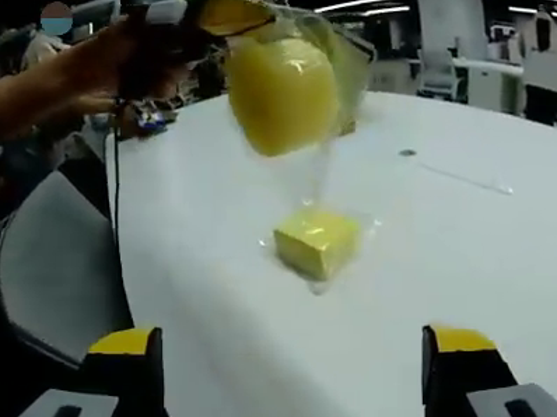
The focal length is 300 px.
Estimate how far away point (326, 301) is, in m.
0.30
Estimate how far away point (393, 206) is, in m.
0.44
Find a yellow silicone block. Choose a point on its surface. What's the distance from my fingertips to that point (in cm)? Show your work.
Where the fingertips would meet: pixel (315, 321), depth ≈ 12.8 cm
Yellow silicone block: pixel (319, 242), depth ≈ 32.9 cm
Forward = object depth - fingertip depth = 32.9 - 12.8 = 20.1 cm
Right of the fingertips ≈ 2.1 cm
Down from the fingertips ≈ -0.9 cm
Straight-line distance = √(forward² + right² + down²) = √(20.1² + 2.1² + (-0.9)²) = 20.2 cm
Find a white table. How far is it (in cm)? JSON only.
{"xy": [540, 276], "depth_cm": 25.4}
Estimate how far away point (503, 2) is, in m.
3.41
